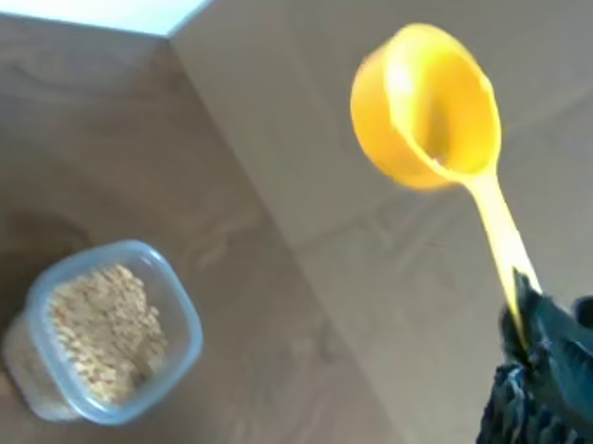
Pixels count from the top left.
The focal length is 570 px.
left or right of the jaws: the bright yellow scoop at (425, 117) right
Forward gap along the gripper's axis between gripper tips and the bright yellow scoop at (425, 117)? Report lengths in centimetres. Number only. 15.6
